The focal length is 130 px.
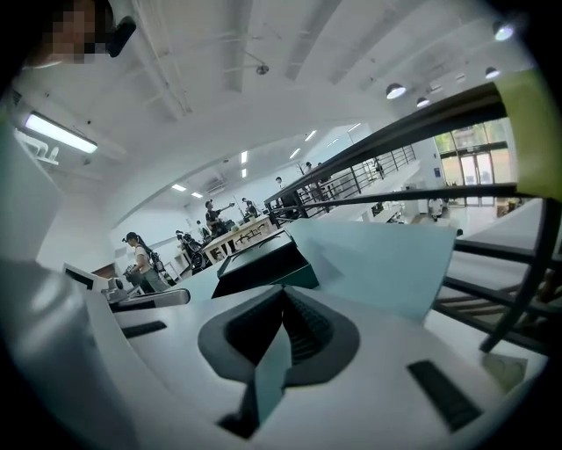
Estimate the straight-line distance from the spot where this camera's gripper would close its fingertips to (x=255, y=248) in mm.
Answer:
340

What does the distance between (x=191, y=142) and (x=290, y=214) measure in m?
2.585

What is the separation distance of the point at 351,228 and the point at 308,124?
10.710 feet

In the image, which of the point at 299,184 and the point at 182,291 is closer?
the point at 182,291

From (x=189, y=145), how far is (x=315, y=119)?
2.867 m

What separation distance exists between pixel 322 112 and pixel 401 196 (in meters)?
3.622

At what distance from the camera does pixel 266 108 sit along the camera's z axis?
2.368 m

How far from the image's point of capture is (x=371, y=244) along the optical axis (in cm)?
28.7

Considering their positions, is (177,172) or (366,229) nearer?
(366,229)

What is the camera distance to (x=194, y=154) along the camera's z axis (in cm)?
211.8

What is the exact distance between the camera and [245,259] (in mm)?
379

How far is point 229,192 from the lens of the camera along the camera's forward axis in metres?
5.221

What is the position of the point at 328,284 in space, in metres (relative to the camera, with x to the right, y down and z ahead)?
(0.092, 0.120, 0.240)

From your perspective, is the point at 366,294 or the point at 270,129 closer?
the point at 366,294

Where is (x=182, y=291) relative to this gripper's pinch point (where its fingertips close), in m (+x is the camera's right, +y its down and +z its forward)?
(-0.142, 0.049, 0.053)

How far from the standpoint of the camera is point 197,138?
2086 millimetres

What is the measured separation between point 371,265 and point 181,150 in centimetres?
314.7

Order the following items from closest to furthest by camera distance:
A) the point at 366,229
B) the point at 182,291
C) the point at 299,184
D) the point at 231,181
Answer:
the point at 182,291 < the point at 366,229 < the point at 299,184 < the point at 231,181

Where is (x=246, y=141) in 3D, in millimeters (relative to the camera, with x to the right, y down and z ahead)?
(-700, -1629, 2362)

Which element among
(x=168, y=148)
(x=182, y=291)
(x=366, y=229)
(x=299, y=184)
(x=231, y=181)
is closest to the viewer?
(x=182, y=291)

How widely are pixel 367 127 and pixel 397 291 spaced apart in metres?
5.257

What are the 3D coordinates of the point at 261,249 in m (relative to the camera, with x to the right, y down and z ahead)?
(-0.063, 0.081, 0.407)

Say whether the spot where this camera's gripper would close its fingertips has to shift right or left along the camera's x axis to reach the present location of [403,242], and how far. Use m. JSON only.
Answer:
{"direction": "right", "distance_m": 0.273}

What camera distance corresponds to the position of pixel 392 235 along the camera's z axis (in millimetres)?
271

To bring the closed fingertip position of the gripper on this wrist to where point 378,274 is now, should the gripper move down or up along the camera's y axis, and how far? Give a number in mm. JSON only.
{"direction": "down", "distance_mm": 39}

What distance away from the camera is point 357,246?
1.004ft

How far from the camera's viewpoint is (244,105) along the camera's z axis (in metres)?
2.235
